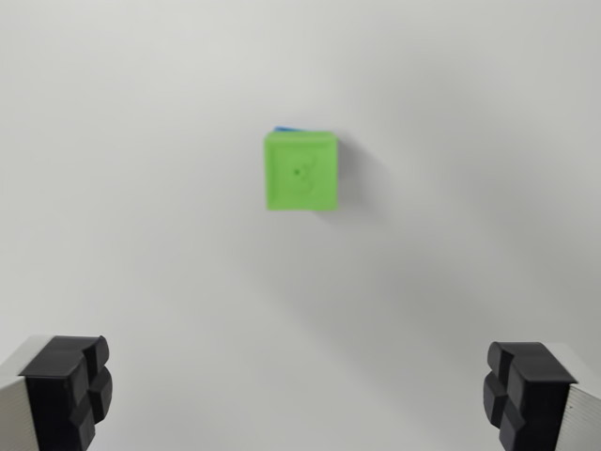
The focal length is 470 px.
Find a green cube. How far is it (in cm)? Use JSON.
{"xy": [301, 159], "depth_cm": 35.9}
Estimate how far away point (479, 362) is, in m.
0.52
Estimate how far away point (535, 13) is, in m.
0.42
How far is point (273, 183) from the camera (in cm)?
36.1
